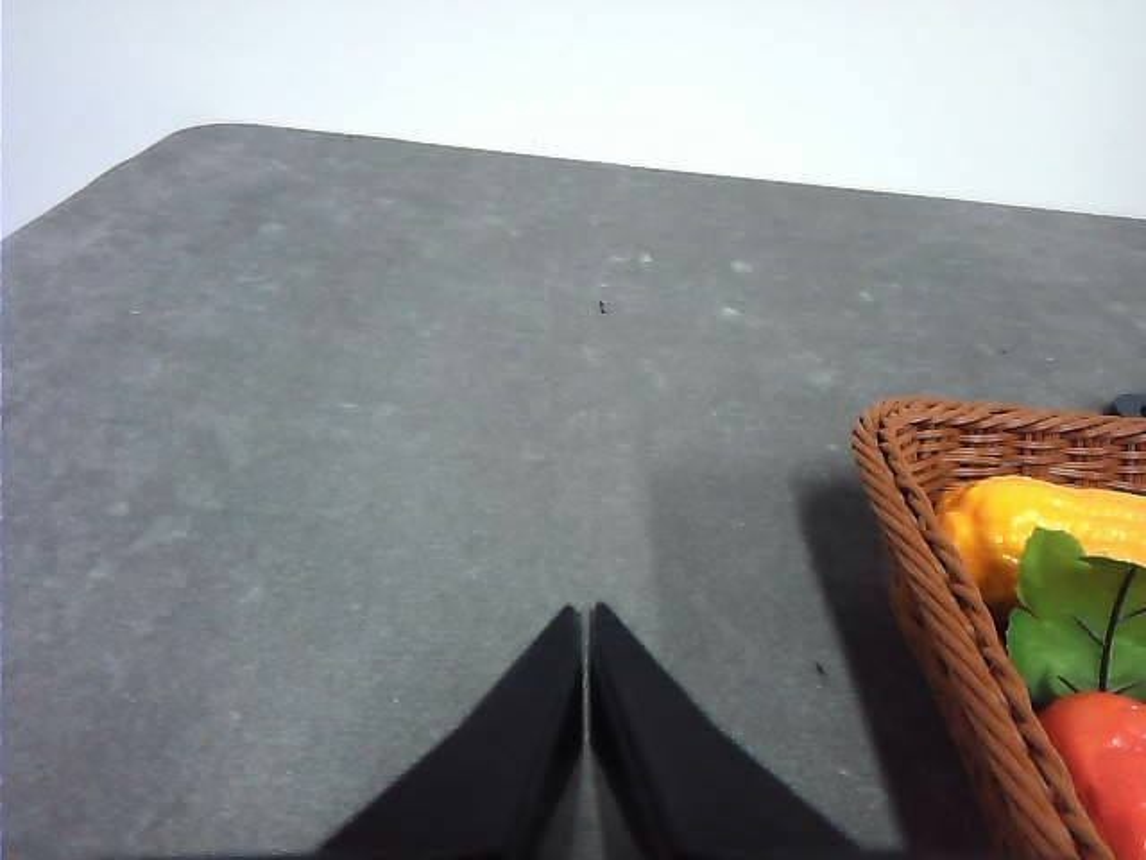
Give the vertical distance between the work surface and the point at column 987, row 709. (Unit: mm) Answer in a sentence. Its height is 64 mm.
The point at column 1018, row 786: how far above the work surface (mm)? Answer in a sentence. Its height is 64 mm.
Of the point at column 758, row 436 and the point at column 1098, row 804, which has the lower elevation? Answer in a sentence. The point at column 758, row 436 is lower.
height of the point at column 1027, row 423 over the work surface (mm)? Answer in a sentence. Its height is 64 mm.
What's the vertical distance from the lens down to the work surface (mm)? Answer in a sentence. The camera is at 214 mm.
